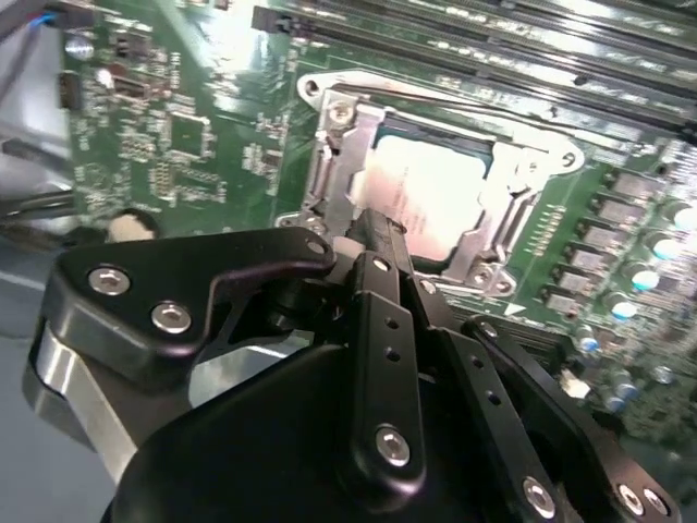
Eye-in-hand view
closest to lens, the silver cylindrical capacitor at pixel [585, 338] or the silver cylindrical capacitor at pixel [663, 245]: the silver cylindrical capacitor at pixel [663, 245]
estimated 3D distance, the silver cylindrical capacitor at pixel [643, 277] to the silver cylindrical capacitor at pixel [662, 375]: 6 cm
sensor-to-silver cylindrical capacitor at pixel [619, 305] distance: 17 cm
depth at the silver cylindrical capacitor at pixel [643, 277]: 16 cm
